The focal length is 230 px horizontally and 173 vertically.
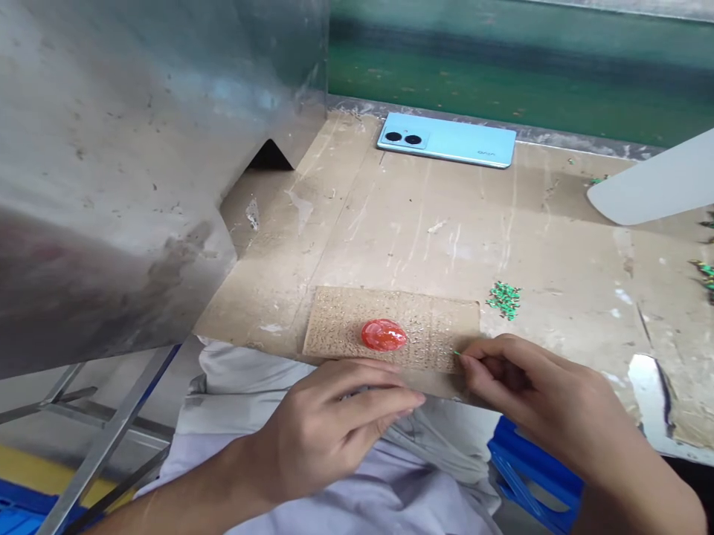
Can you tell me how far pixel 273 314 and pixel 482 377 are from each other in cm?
19.0

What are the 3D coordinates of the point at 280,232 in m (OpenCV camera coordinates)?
(-0.086, -0.052, 0.249)

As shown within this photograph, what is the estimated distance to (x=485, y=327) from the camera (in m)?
0.242

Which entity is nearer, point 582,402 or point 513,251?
point 582,402

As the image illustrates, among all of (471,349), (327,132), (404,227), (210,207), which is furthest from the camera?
(327,132)

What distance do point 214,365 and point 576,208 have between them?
1.704ft

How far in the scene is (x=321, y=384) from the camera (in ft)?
0.545

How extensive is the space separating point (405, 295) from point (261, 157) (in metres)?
0.270

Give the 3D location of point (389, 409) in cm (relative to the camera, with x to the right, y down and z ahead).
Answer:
(1.9, 11.9, 15.0)

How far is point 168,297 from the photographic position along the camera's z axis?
0.509 feet

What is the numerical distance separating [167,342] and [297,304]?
117mm

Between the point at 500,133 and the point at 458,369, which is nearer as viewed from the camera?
the point at 458,369

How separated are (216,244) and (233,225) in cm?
7.5

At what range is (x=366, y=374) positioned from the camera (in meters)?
0.173

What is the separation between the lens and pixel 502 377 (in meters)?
0.213

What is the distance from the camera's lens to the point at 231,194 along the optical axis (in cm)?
25.7

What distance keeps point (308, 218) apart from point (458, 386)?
261mm

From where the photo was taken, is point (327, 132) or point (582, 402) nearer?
point (582, 402)

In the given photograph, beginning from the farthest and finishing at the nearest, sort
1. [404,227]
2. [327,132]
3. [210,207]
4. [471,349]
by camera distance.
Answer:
[327,132] > [404,227] > [471,349] > [210,207]

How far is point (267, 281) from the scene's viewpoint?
22.9 centimetres

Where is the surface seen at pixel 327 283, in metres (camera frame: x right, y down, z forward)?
(-0.031, 0.022, 0.236)

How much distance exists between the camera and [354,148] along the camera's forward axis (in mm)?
297

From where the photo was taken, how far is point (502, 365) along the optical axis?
217mm
